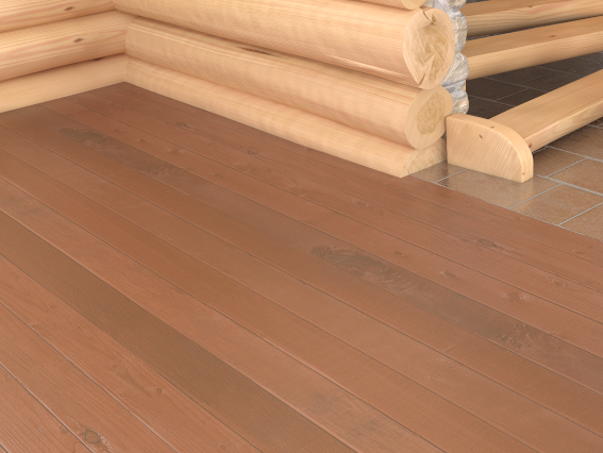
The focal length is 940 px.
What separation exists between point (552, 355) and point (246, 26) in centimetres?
321

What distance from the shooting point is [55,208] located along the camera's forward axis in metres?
5.07

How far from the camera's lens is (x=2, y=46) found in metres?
6.67

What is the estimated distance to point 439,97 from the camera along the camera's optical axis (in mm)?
4993

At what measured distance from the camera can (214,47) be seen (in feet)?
20.7

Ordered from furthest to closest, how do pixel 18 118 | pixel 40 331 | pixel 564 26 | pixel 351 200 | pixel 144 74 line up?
pixel 144 74
pixel 18 118
pixel 564 26
pixel 351 200
pixel 40 331

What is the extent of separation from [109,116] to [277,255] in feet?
8.63

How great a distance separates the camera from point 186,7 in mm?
6268

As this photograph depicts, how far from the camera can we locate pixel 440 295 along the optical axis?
3829mm

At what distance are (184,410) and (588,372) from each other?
4.60 ft

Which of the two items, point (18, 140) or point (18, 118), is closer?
point (18, 140)

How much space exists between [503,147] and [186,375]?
2.19m

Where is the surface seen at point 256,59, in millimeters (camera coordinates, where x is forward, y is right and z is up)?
(5953, -277, 1050)

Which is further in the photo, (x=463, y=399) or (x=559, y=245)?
(x=559, y=245)

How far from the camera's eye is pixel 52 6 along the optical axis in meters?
6.82

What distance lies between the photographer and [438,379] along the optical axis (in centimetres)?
329

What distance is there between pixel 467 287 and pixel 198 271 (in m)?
1.20

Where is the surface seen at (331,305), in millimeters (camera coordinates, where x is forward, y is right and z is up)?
(3840, 122, -321)

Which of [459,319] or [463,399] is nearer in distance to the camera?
[463,399]

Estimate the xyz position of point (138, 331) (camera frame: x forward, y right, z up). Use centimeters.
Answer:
(381, -64, -41)

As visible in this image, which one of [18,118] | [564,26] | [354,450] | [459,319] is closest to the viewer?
[354,450]

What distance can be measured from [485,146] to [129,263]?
75.3 inches

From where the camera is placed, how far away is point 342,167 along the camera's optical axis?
5.24 meters
